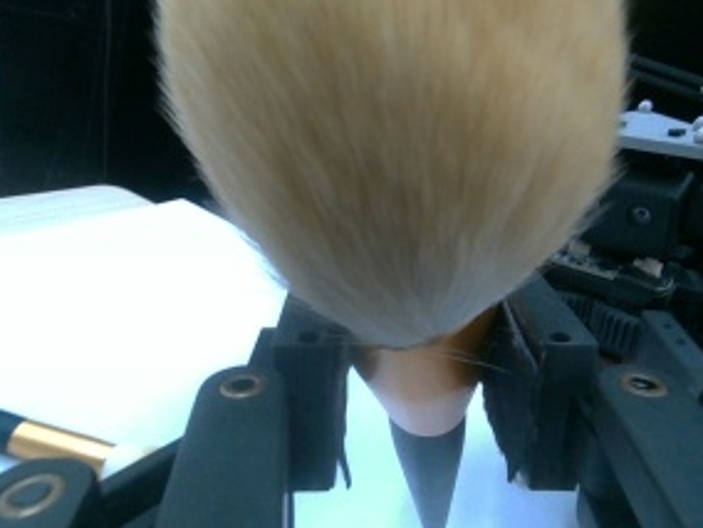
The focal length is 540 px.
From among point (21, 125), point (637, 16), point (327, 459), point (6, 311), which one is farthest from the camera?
point (21, 125)

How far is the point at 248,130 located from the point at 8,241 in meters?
0.451

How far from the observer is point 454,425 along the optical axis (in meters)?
0.113

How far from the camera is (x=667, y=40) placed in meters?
0.890

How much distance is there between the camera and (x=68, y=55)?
122.5 cm

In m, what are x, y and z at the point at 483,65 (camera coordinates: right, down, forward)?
(0.013, -0.019, 0.052)

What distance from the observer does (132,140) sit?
1393 mm

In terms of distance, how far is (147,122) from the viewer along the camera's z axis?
4.431 feet

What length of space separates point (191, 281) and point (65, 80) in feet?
3.441

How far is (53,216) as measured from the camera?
0.525 meters

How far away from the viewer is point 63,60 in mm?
1225

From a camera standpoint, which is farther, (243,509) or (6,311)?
(6,311)

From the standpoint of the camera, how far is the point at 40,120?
125.9 cm

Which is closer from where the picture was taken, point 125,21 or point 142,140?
point 125,21

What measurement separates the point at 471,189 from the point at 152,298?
0.399 meters

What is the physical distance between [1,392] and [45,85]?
116.1cm

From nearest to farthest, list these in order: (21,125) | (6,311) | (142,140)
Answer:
(6,311)
(21,125)
(142,140)

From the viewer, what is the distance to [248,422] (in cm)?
6.5

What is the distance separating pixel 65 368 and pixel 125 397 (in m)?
0.042

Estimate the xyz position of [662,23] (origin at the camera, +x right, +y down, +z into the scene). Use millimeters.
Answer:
(522, -403, 885)

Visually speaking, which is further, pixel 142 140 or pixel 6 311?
pixel 142 140

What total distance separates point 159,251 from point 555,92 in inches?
18.85

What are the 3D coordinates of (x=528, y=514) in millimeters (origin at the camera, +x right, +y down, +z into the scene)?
(111, 156, 331)
